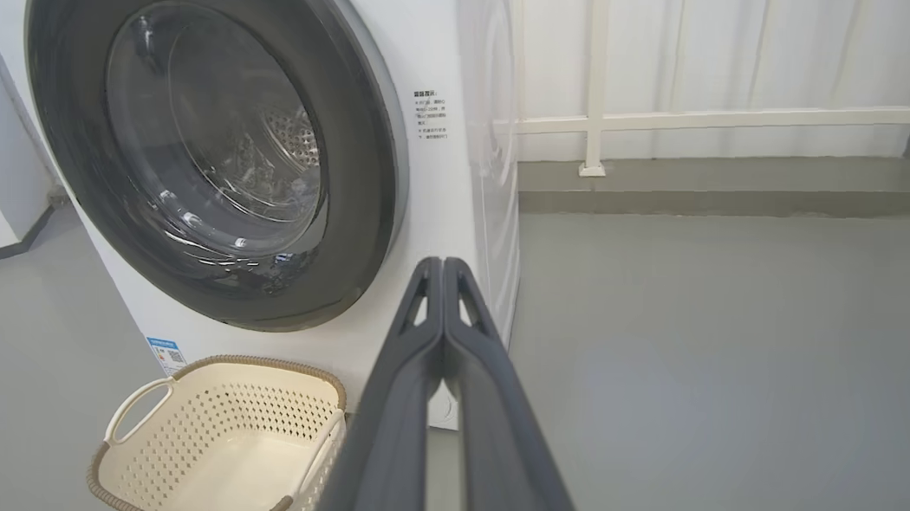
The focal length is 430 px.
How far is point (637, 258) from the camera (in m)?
0.888
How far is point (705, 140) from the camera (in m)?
1.055
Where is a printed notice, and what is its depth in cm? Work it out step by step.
Pixel: (432, 115)
Endpoints: (431, 90), (431, 139)
Size in pixels = 139 − 90 = 49 px
Real size ≈ 4.3 cm
Distance from the camera = focal length × real size ÷ size in pixels = 430 × 4.3 ÷ 49 = 37.7 cm
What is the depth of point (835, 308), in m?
0.677
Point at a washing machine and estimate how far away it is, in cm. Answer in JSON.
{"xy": [254, 37], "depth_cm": 36.8}
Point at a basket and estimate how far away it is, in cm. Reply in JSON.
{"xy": [231, 449], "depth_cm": 59.1}
